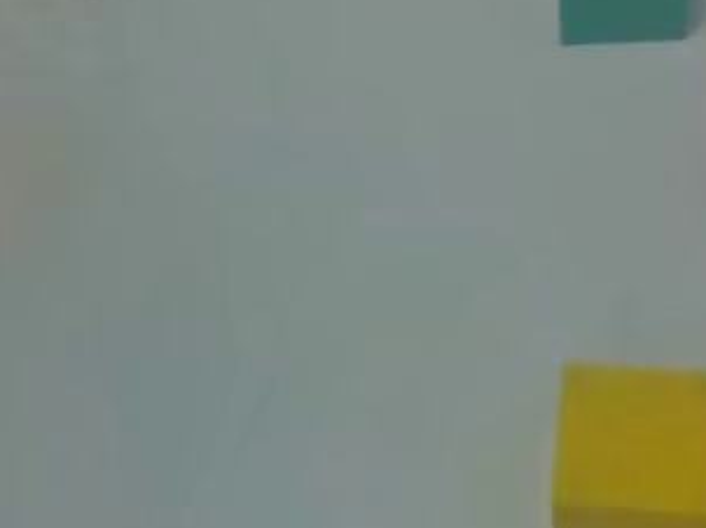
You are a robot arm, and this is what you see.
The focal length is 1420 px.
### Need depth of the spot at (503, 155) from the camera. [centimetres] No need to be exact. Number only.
48

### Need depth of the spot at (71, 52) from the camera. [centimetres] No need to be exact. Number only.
54

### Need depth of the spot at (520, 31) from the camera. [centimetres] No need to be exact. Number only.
51

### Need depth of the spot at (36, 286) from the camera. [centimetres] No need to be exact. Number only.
47

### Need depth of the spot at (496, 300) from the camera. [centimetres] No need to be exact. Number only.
44

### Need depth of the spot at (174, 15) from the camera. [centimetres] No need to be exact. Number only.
54

